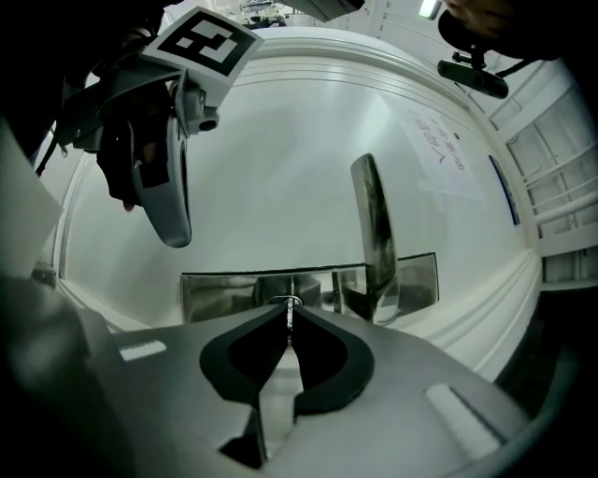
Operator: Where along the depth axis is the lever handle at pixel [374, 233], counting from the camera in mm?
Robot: 93 millimetres
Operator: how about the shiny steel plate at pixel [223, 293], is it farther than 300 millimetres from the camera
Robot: No
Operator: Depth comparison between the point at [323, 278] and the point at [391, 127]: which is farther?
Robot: The point at [391, 127]
